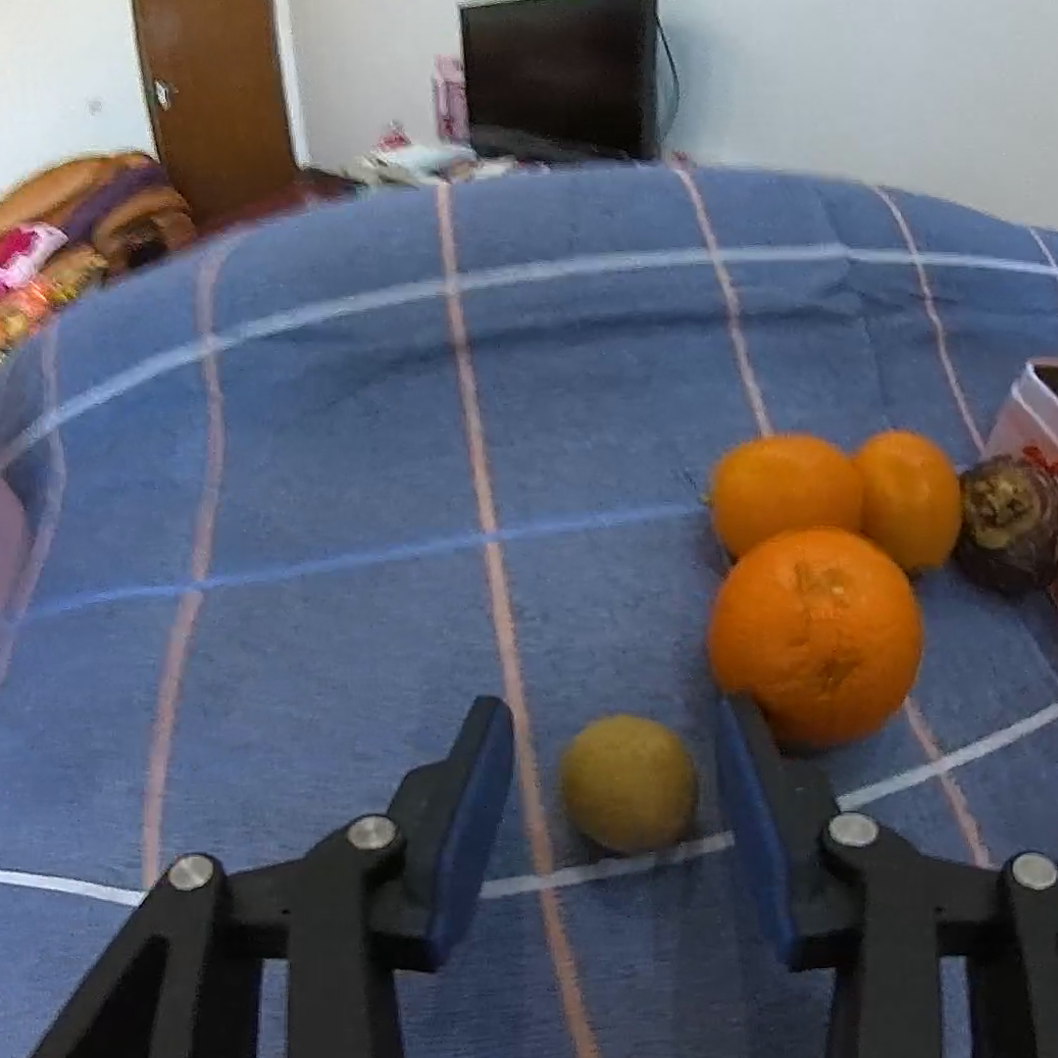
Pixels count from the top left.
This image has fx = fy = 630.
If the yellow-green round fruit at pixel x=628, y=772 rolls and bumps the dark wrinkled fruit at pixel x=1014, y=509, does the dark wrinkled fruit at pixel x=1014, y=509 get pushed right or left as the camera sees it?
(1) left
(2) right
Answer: (2) right
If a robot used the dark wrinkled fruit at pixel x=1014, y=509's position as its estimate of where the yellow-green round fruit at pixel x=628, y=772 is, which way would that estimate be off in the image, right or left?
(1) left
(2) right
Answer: (2) right
